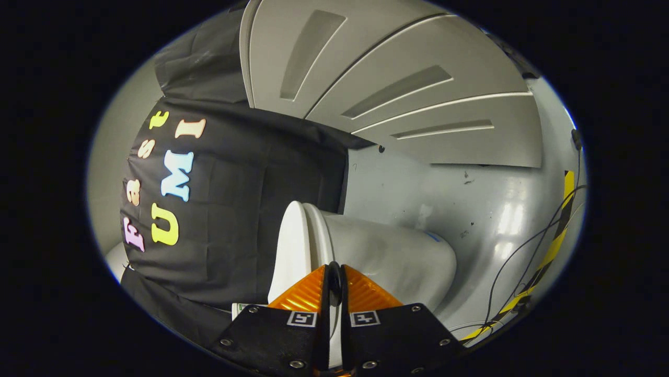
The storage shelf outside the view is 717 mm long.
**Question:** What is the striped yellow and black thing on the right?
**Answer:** Hazard tape.

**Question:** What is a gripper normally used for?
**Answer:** It is used for grasping and holding objects.

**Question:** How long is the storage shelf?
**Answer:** The storage shelf is 717 mm long.

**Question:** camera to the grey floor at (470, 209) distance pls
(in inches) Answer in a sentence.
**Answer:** I'd say 15.6 in.

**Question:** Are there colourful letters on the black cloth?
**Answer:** Yes, there are.

